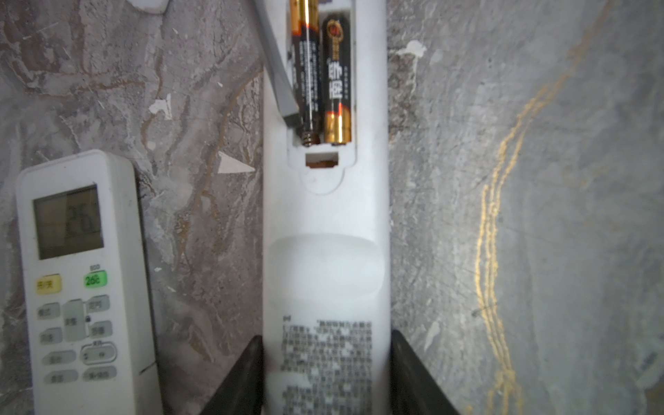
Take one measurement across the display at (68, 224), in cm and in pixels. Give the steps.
Physical size ≈ 2.7 cm
Opposite edges: (62, 193), (74, 253)
Apparent size = √((74 − 62)² + (253 − 193)²) = 61 px
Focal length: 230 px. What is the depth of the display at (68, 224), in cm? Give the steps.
Distance = focal length × physical size / apparent size = 230 × 2.7 / 61 = 10.2 cm
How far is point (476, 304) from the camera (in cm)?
9.2
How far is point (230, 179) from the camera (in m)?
0.11
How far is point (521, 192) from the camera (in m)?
0.09
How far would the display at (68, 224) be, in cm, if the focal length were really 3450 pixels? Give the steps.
Distance = focal length × physical size / apparent size = 3450 × 2.7 / 61 = 152.7 cm
